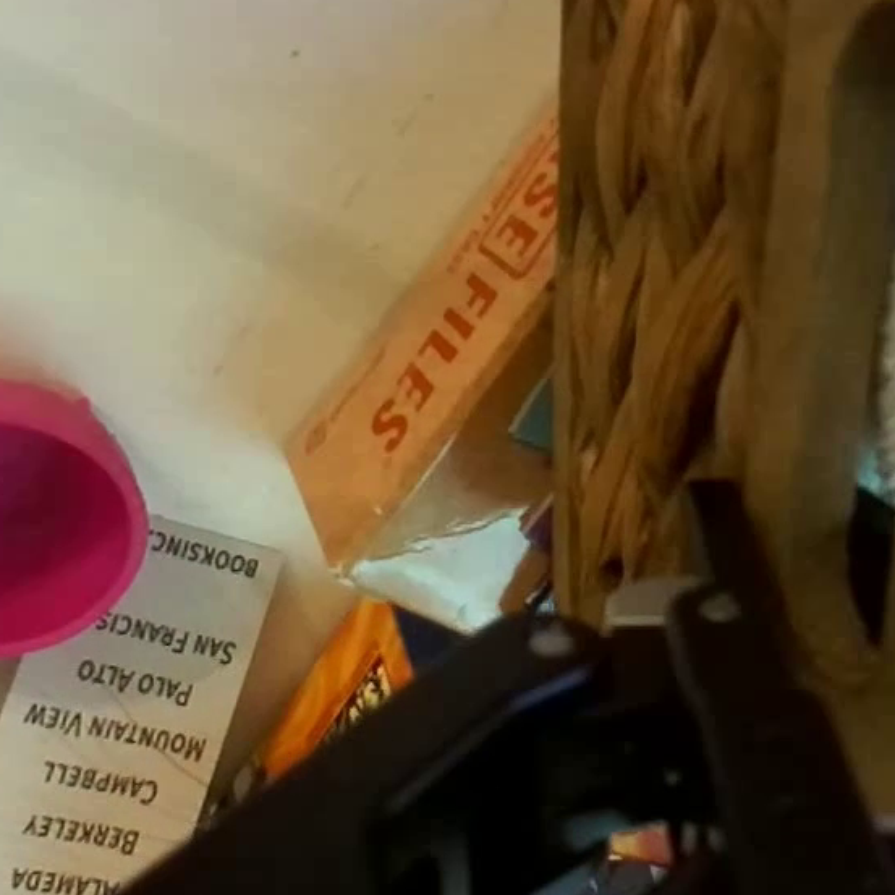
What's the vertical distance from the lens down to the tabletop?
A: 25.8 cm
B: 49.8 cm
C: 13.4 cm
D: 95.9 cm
A
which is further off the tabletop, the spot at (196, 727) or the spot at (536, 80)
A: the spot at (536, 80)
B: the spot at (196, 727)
B
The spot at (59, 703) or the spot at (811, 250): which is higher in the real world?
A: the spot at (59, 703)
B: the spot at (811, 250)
B
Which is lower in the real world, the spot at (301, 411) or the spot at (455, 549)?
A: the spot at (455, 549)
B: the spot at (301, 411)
B
